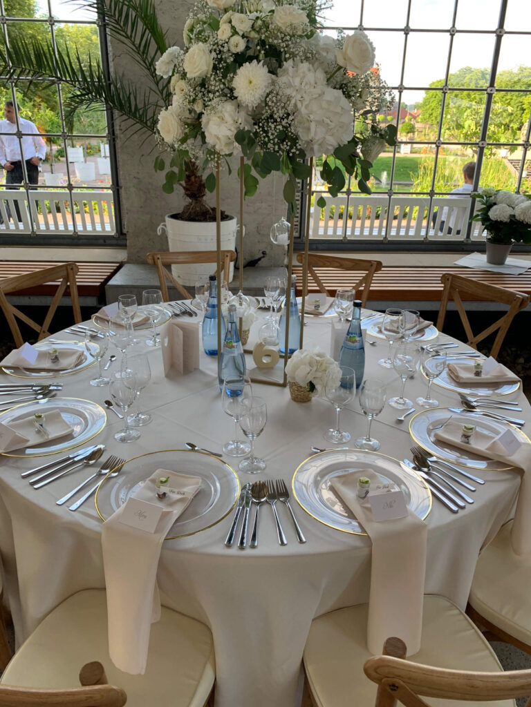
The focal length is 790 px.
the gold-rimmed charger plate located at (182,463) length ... 0.33 m
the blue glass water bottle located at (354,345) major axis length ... 0.26 m
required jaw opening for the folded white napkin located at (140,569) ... 0.11 m
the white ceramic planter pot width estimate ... 0.37 m
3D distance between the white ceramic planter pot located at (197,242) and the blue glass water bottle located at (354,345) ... 2.07 m
